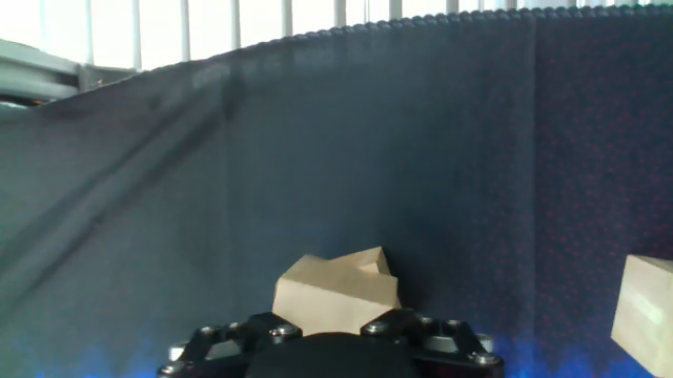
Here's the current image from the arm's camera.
[request] Depth to the surface at (631, 160), please. Report lengths in m. Just the number.
[reply] 0.32
[request] Depth to the surface at (530, 38), please. Report lengths in m. Just the number.
[reply] 0.32
[request] Depth to the surface at (5, 227), please. Report lengths in m. Just the number.
[reply] 0.39
[request] Depth to the surface at (360, 116), please. Report lengths in m. Just the number.
[reply] 0.34
[request] Depth to the surface at (118, 51), please. Report lengths in m. Just the number.
[reply] 0.37
[request] Depth to the surface at (138, 48), please. Report lengths in m. Just the number.
[reply] 0.36
[request] Judge whether the surface at (360, 120) lies more than 0.62 meters away from the camera.
[reply] nope
